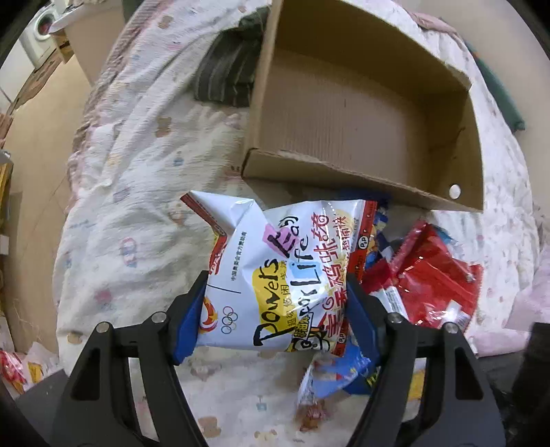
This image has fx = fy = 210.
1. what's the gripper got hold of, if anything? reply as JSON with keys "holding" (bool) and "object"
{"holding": true, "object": "shiny plastic packet with colorful printing"}
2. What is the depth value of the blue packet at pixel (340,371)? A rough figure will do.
roughly 12 centimeters
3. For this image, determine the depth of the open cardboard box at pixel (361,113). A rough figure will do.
roughly 23 centimeters
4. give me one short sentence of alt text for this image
A black two-fingered gripper holds a shiny packet in front of an open cardboard box on a bed.
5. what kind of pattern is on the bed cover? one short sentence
It's a pale cover with small scattered motifs in muted colors.
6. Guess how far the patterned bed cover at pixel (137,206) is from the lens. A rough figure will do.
roughly 17 centimeters
